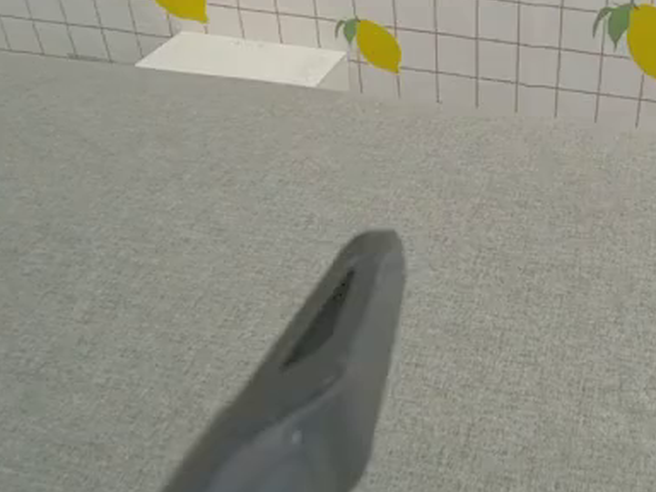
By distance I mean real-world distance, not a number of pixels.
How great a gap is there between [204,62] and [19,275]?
70.7 cm

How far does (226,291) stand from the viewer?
34.4 centimetres

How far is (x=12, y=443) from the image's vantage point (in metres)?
0.298

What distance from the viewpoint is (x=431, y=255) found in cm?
34.7

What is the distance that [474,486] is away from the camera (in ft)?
0.853

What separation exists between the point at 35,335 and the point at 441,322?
0.476 ft

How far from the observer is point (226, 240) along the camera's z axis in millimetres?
370

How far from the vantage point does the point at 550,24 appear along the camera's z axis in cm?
90.0

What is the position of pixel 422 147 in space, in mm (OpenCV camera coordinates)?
(48, -49, 425)

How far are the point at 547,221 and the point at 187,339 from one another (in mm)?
154

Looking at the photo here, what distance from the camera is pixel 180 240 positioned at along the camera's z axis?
0.373 meters

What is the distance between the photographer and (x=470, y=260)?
0.342m

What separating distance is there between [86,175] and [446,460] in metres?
0.234

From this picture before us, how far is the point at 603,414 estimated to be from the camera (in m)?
0.273

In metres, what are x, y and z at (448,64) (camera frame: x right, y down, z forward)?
(0.141, -0.215, 0.983)

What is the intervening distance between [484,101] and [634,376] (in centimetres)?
72.7

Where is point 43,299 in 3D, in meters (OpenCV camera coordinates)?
(-0.103, 0.019, 0.352)
